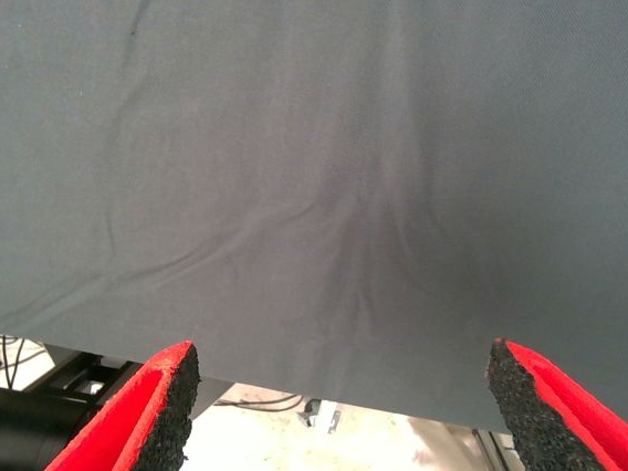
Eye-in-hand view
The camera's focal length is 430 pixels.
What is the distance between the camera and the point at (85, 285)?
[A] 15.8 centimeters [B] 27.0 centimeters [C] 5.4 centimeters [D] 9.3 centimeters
[B]
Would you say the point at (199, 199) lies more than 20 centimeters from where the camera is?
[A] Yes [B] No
[A]
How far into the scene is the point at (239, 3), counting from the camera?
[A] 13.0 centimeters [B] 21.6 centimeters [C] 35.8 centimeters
[B]
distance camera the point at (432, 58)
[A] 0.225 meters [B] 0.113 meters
[A]
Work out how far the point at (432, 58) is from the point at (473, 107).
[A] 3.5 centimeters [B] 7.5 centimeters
[A]
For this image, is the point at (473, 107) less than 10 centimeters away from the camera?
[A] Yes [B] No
[B]
